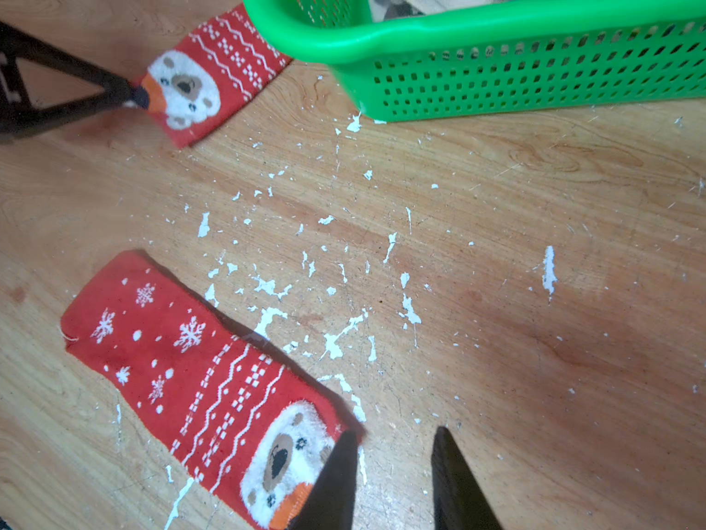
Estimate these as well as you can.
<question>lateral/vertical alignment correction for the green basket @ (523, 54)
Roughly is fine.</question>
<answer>right: 7 cm, up: 11 cm</answer>
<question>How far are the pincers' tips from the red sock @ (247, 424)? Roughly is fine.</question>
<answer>14 cm</answer>
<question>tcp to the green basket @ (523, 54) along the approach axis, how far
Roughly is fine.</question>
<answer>13 cm</answer>
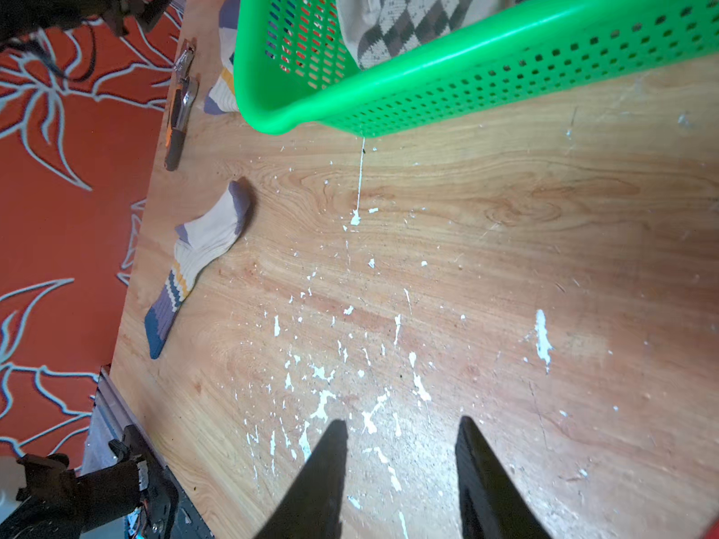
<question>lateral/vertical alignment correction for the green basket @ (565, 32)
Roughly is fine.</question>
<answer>right: 6 cm, up: 11 cm</answer>
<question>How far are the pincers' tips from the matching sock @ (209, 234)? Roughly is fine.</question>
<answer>41 cm</answer>
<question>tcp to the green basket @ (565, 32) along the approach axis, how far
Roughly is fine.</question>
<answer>6 cm</answer>
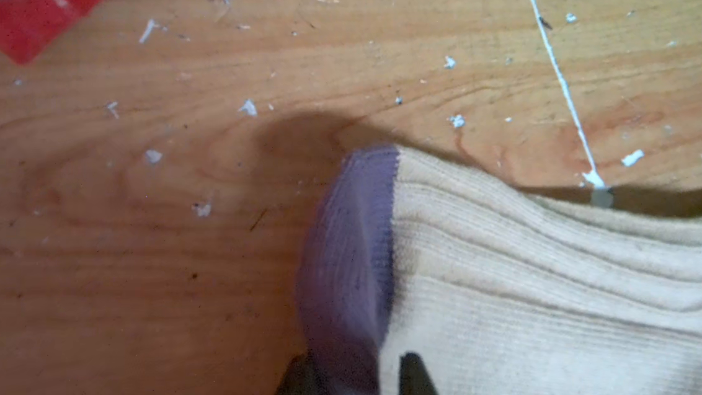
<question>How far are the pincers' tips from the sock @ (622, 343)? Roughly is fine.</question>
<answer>9 cm</answer>
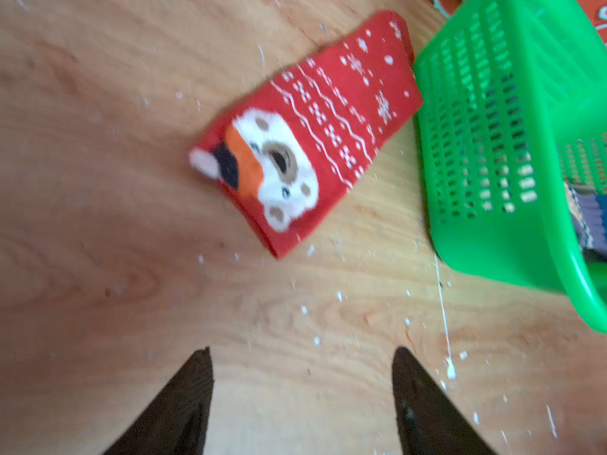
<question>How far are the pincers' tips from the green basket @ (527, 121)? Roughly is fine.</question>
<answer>16 cm</answer>
